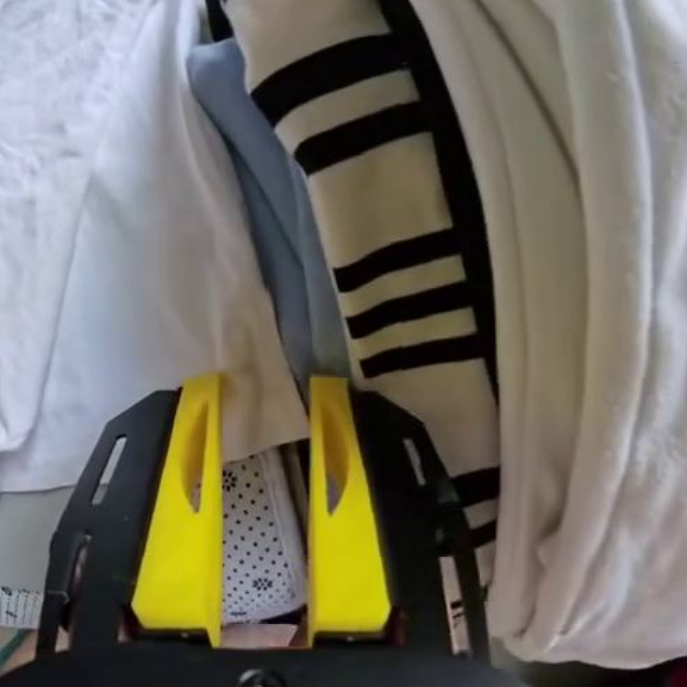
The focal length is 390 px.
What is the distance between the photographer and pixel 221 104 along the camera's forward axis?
187 millimetres

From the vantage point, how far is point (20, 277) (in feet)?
0.629

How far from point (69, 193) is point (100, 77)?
8.4cm

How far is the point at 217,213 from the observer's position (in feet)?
0.655

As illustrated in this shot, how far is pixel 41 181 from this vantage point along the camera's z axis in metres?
0.195

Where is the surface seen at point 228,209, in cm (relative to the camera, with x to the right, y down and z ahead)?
(-5.9, -7.2, 19.9)

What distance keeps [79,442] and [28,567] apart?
14.2cm

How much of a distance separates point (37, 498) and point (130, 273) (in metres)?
0.179

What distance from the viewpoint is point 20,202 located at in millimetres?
194

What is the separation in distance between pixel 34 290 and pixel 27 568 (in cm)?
23.0

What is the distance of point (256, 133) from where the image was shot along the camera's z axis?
186 millimetres

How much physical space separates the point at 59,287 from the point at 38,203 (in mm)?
59

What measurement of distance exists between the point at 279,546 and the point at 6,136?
0.346 metres

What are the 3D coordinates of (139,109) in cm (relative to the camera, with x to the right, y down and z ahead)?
(-11.5, -14.5, 19.6)

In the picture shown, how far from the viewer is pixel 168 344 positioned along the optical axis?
0.695ft

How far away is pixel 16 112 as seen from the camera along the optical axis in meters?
0.195

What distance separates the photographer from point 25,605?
0.234 metres

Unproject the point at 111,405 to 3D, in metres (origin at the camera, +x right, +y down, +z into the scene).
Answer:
(-0.143, 0.036, 0.214)
